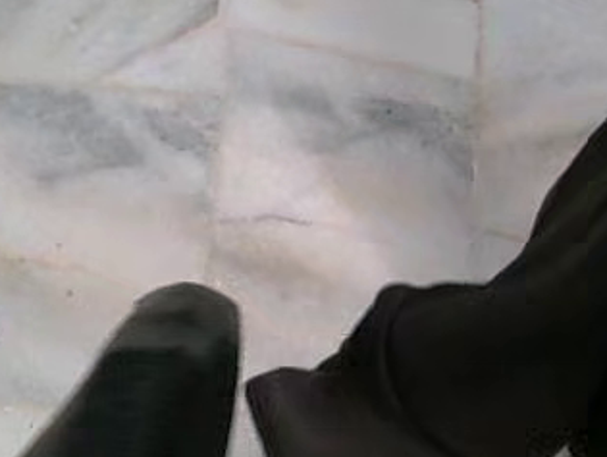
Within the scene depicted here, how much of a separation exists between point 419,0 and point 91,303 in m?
0.525

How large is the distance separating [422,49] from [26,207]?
48.3 centimetres

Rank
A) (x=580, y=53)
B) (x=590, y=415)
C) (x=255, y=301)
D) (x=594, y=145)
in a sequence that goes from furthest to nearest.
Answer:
(x=580, y=53) > (x=255, y=301) > (x=594, y=145) > (x=590, y=415)

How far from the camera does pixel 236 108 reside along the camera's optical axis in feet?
2.957

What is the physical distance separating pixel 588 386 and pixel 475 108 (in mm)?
856

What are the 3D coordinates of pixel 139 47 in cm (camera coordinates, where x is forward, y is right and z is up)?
(93.6, -18.9, 21.0)

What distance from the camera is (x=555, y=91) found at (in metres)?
0.913

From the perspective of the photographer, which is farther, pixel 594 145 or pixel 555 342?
pixel 594 145

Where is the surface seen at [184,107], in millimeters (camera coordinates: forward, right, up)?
(903, -134, 136)

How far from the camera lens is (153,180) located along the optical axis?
0.866 m

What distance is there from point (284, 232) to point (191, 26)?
11.35 inches

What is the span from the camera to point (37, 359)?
786mm

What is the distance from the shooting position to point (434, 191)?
85.9 centimetres

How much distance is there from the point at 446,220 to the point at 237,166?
235 mm

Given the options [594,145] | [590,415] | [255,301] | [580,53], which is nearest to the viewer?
[590,415]

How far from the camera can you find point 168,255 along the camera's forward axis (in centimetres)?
83.0

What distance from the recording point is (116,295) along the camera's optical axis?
2.662 ft

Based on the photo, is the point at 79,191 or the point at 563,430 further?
the point at 79,191

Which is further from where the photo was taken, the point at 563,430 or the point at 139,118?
the point at 139,118

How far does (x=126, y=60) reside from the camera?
929 mm

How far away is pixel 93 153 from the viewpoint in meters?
0.881

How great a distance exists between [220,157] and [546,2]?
446mm

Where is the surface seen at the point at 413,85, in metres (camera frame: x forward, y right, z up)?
(0.914, 0.128, 0.165)
